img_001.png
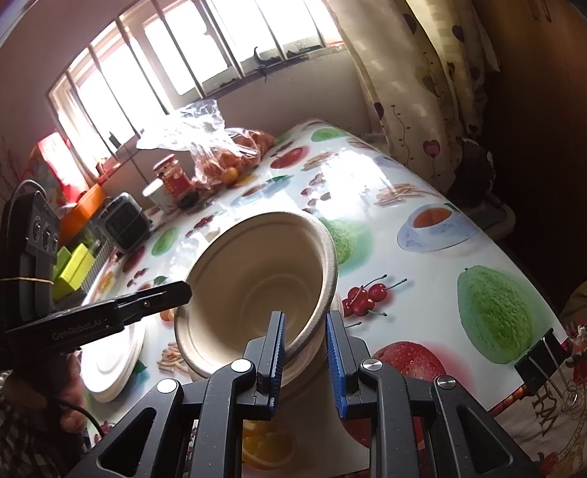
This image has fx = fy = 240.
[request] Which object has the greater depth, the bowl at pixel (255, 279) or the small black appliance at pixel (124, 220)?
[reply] small black appliance
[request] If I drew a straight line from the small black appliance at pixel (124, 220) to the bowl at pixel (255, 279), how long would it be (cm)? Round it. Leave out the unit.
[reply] 50
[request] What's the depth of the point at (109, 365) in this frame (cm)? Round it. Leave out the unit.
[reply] 26
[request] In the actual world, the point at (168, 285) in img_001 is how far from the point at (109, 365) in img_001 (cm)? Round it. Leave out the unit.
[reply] 26
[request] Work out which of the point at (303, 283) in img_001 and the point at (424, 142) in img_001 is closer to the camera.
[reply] point at (303, 283) in img_001
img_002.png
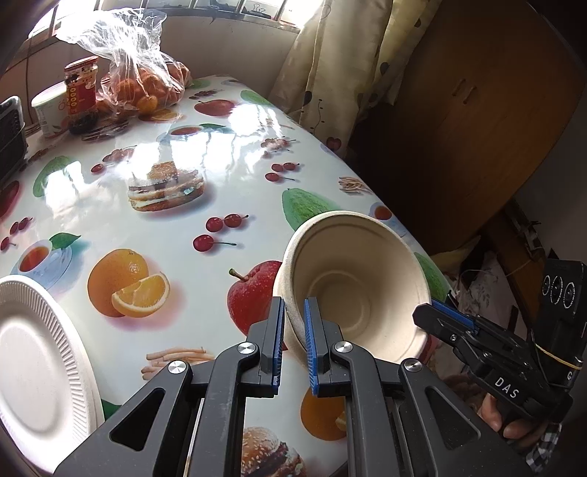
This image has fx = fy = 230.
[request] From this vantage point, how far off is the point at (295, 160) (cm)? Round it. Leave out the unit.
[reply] 33
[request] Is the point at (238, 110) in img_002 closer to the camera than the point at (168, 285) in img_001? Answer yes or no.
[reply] no
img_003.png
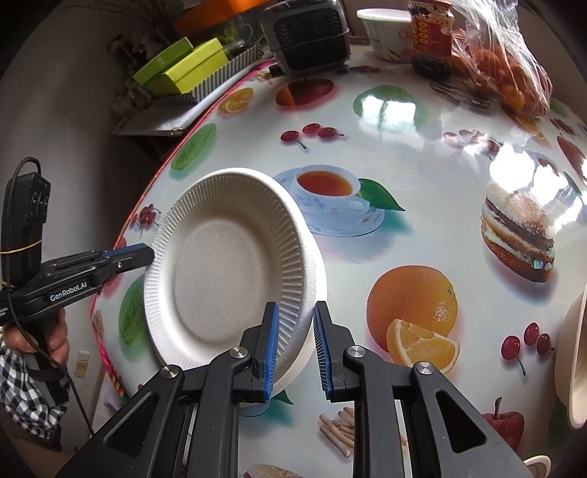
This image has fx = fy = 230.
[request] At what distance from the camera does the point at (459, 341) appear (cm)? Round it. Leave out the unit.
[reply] 11
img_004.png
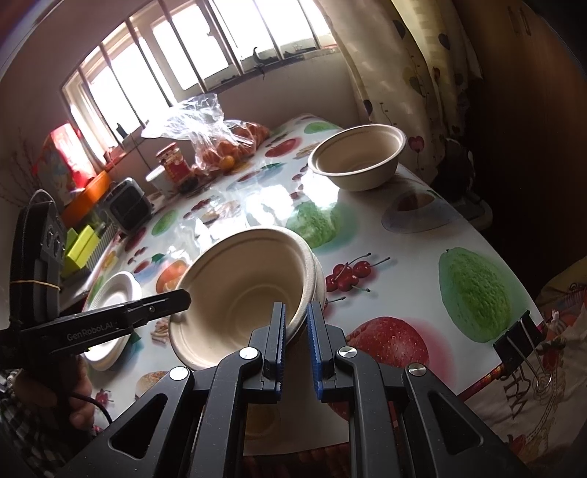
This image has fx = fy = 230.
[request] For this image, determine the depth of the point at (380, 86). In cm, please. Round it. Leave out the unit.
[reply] 40
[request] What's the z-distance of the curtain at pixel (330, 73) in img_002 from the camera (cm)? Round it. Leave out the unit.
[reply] 44
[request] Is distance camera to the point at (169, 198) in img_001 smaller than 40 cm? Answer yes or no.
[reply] no
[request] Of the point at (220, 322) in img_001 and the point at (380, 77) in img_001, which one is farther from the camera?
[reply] point at (380, 77) in img_001
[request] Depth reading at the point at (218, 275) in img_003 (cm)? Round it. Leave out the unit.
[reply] 16
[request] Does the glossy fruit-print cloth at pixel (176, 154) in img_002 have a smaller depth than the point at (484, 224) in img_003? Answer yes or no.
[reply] no
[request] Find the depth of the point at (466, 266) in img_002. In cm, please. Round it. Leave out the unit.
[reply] 86
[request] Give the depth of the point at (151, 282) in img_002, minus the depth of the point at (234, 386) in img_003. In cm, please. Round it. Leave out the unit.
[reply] 10
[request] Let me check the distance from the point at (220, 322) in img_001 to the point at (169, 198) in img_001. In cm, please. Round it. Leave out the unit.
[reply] 51
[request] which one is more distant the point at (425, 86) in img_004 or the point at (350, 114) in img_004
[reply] point at (350, 114) in img_004
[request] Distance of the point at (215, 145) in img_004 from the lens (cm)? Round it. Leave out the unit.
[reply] 50
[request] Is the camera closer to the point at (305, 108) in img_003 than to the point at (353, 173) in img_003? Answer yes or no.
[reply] no
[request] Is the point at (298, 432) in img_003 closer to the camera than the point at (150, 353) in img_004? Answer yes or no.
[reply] yes
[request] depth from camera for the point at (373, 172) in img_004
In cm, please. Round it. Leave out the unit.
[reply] 22
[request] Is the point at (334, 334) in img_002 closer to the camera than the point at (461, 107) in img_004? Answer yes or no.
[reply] yes
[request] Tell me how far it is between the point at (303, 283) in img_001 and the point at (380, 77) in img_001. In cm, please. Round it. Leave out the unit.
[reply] 51
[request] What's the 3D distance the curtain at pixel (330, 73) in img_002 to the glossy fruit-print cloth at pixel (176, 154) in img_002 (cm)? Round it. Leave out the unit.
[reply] 44
